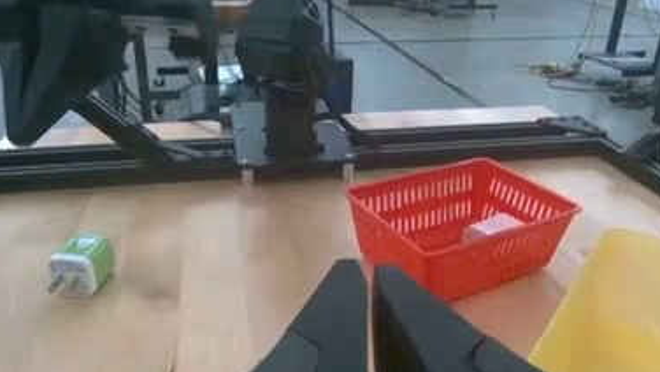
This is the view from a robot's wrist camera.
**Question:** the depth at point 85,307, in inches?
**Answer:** 16.1in

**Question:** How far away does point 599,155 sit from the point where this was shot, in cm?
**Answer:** 68.6cm

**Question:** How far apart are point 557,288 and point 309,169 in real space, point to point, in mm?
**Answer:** 279mm

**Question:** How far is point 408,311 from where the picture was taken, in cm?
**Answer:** 8.5cm

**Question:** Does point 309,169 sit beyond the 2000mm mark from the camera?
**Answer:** no

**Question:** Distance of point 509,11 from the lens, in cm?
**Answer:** 528.5cm

